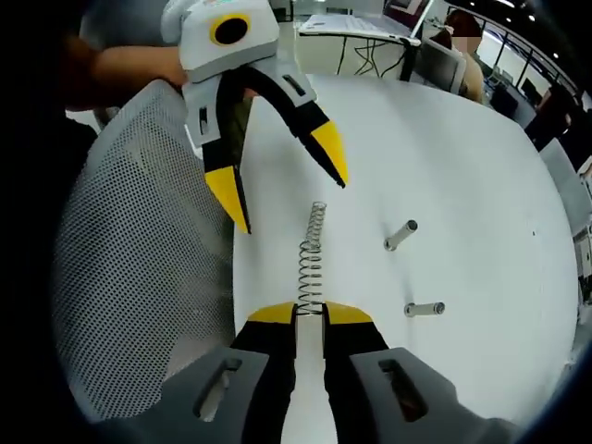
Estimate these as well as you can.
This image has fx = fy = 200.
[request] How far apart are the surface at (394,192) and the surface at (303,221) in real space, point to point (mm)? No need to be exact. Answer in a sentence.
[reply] The segment joining the surface at (394,192) and the surface at (303,221) has a length of 129 millimeters.
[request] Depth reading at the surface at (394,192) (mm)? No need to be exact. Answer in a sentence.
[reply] From the lens, the surface at (394,192) is about 244 millimeters away.
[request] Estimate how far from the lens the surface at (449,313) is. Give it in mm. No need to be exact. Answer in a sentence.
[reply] The surface at (449,313) is at a depth of 170 millimeters.
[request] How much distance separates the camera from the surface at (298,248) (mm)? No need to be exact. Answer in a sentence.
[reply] The camera is separated from the surface at (298,248) by 216 millimeters.
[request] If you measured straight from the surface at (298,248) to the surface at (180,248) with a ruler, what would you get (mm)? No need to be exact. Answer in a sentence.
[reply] The surface at (180,248) lies at a distance from the surface at (298,248) of about 132 millimeters.
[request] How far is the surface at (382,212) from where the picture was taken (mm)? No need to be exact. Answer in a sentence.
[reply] Along the camera's viewing axis, the surface at (382,212) is 231 millimeters out.
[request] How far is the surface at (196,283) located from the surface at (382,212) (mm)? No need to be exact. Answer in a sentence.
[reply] The straight-line distance between the surface at (196,283) and the surface at (382,212) is 236 millimeters.
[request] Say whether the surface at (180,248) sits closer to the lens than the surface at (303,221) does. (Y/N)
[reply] Y
